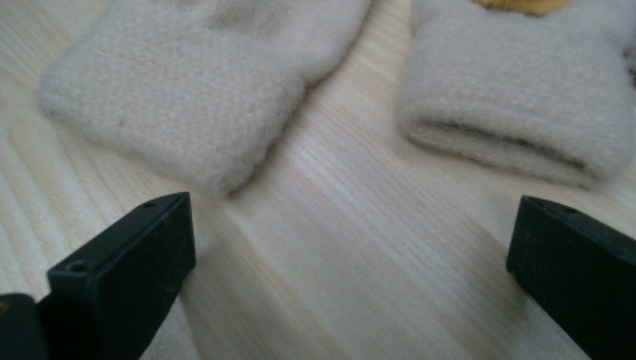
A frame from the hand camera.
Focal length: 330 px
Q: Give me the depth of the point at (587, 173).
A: around 10.2 cm
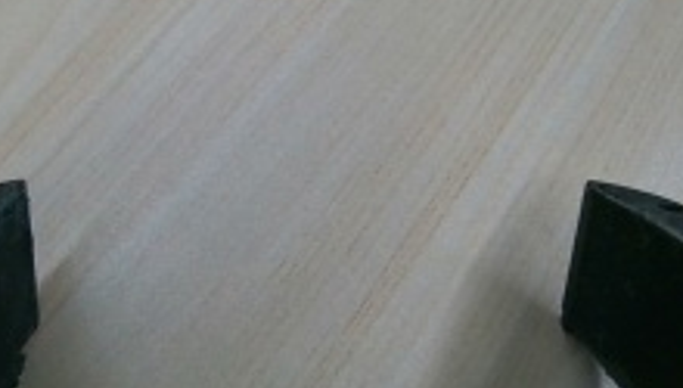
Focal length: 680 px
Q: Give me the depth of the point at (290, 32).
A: around 12.8 cm
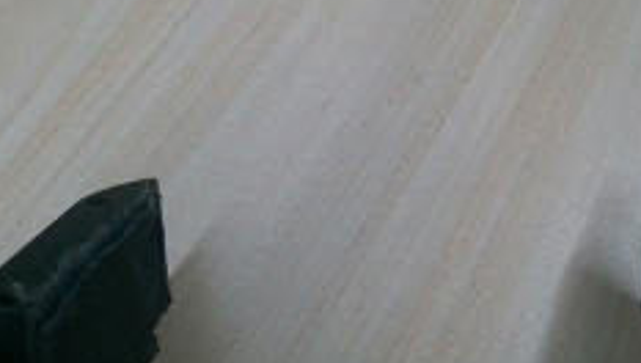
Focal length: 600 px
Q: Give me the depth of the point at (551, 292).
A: around 10.2 cm
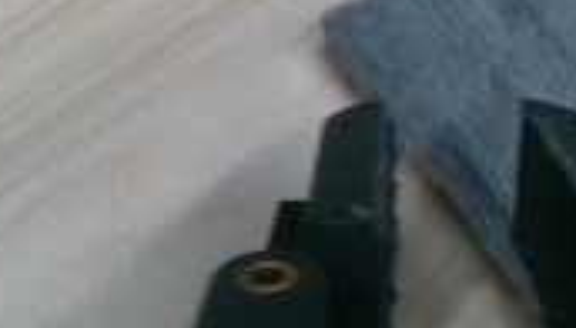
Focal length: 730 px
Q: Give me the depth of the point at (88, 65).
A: around 13.5 cm
